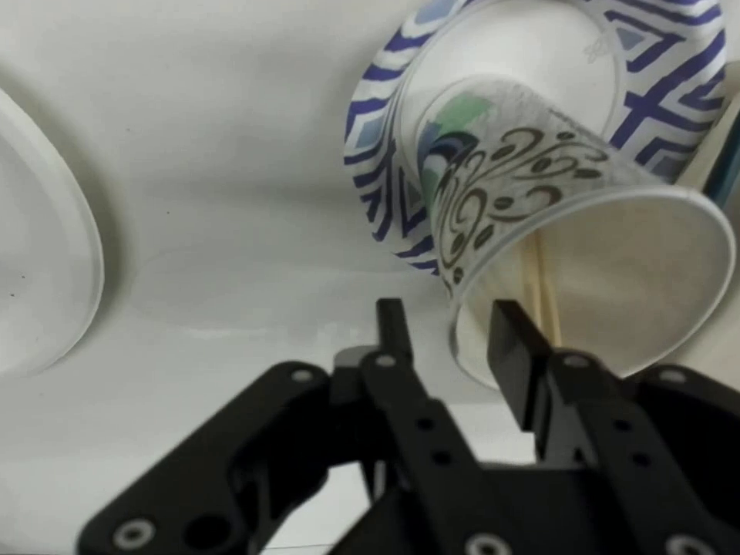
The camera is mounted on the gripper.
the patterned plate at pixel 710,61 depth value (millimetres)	221
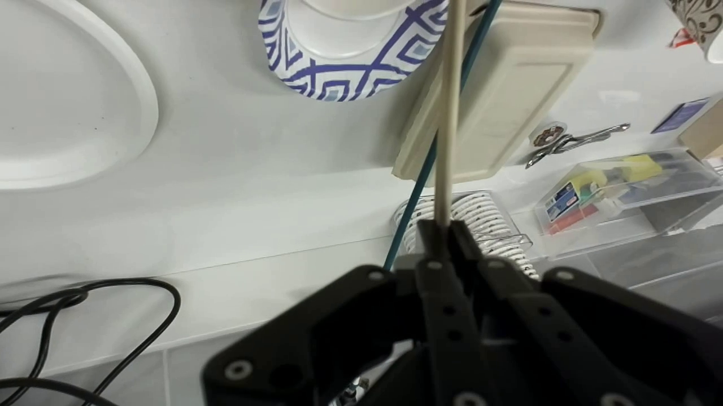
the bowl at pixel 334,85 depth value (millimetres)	365
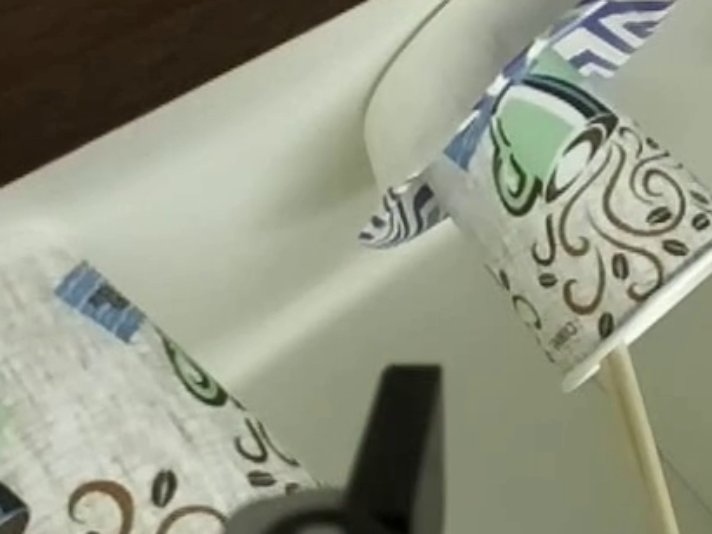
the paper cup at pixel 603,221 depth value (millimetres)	402
